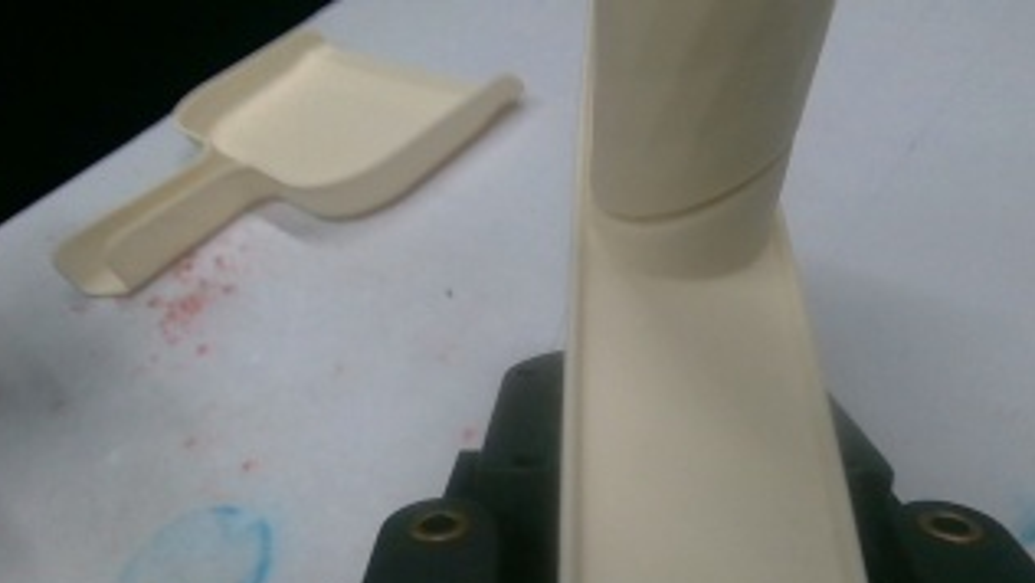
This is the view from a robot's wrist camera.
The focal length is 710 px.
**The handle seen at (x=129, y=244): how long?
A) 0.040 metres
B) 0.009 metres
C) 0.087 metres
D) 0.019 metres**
C

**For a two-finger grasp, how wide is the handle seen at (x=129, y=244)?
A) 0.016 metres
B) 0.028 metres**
B

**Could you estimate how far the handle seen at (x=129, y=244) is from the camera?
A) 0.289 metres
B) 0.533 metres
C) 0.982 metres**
A

